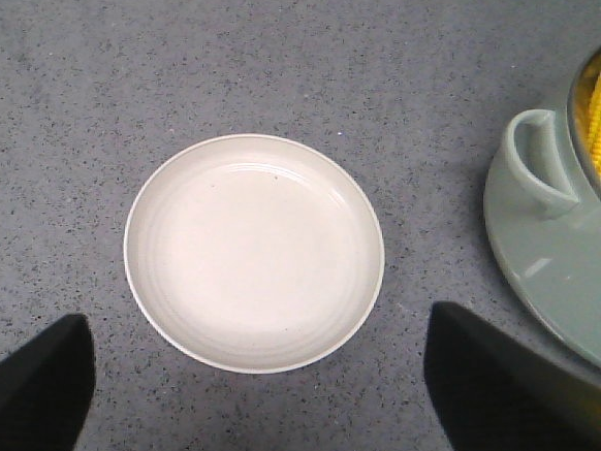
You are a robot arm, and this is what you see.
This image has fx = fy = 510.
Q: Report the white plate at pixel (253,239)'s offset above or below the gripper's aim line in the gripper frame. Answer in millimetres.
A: Down: 97 mm.
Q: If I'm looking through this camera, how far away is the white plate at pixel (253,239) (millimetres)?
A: About 406 mm.
